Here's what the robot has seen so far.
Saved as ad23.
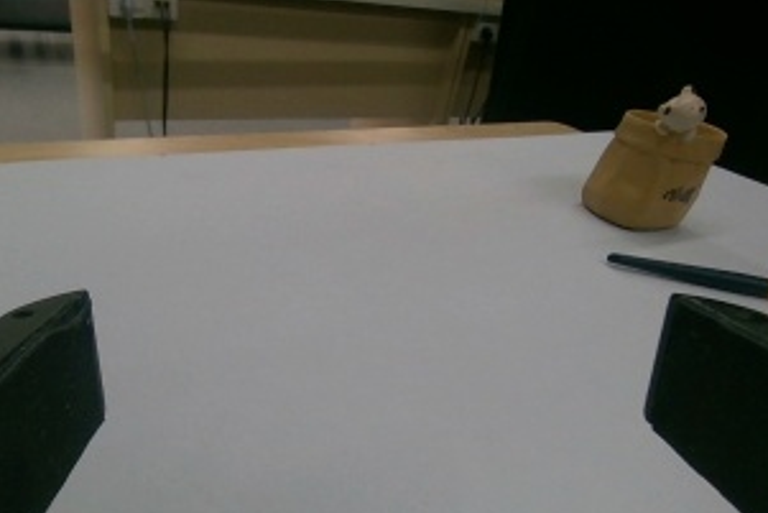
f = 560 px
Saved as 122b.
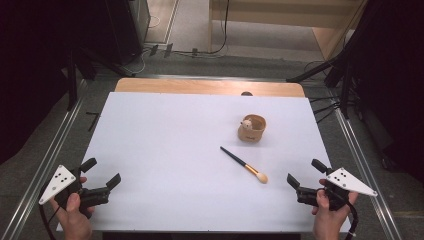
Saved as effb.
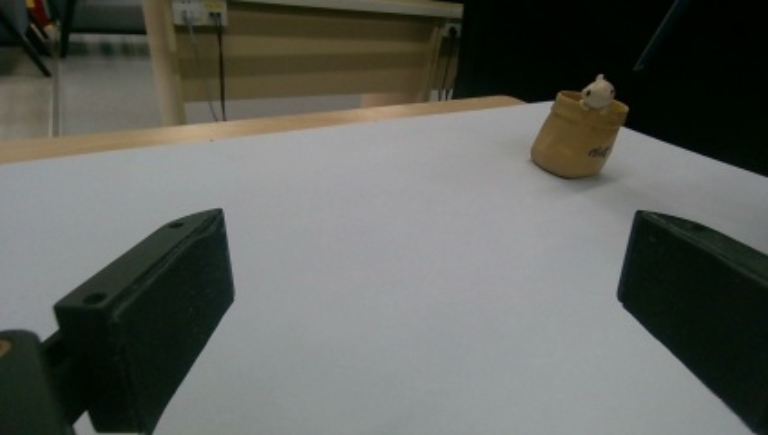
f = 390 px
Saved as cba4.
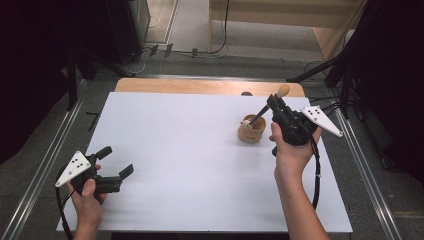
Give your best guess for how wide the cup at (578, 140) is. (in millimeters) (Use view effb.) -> around 74 mm
